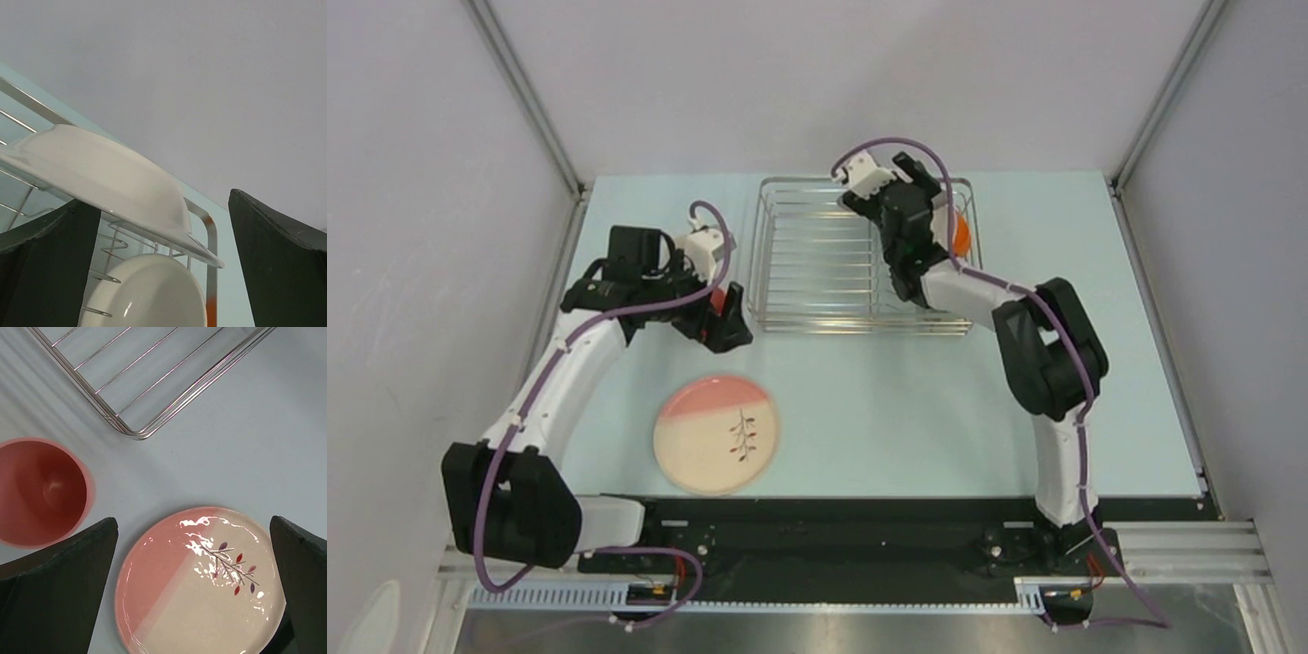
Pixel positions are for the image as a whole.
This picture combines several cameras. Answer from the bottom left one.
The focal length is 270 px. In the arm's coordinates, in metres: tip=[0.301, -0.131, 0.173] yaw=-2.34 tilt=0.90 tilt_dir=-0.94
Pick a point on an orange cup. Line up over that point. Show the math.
Orange cup: at (30, 491)
Where the gripper would land: (165, 508)
Gap right in the picture ≈ -0.133 m
Gap up in the picture ≈ 0.021 m
Picture right, in the arm's axes = (cos(yaw), sin(yaw)) = (cos(-2.34), sin(-2.34)) = (-0.696, -0.718)
Picture up, in the arm's axes = (-sin(yaw), cos(yaw)) = (0.718, -0.696)
Move = gap right * picture right + gap up * picture up = -0.133 * (-0.696, -0.718) + 0.021 * (0.718, -0.696) = (0.108, 0.081) m
New position = tip + move = (0.301, -0.131) + (0.108, 0.081) = (0.409, -0.050) m
Distance to move = sqrt(0.108^2 + 0.081^2) = 0.135 m
Lined up already (within 0.02 m)? 0.135 >= 0.02, so no
